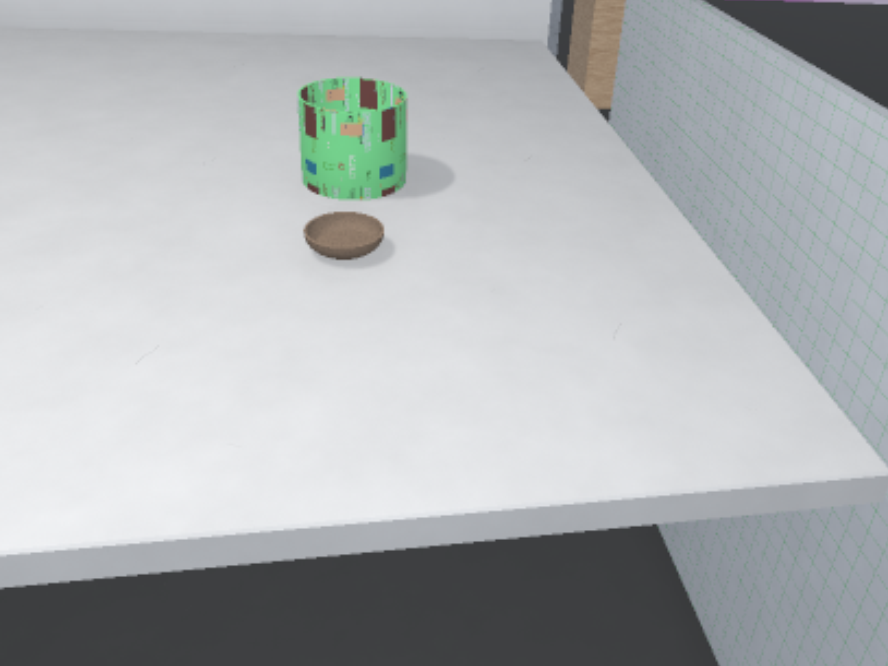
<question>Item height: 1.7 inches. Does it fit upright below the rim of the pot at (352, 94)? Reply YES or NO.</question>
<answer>YES.</answer>
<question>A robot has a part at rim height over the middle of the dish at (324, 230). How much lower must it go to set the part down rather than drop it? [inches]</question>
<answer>0.6</answer>
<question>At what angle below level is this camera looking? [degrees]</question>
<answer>35</answer>
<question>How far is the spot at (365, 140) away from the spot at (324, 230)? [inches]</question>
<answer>4.4</answer>
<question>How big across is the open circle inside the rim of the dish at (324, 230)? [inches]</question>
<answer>2.7</answer>
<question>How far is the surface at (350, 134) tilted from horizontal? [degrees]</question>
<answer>90</answer>
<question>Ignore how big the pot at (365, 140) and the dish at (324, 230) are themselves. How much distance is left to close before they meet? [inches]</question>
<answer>2.7</answer>
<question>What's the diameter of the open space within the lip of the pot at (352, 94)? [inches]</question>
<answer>4.3</answer>
